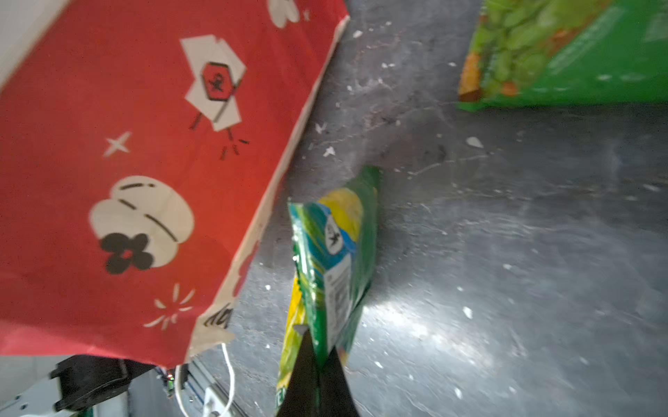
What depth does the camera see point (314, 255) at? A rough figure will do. around 75 millimeters
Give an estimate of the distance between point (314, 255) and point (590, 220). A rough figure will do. around 150 millimeters
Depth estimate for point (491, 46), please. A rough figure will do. around 128 millimeters
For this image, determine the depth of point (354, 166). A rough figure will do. around 201 millimeters
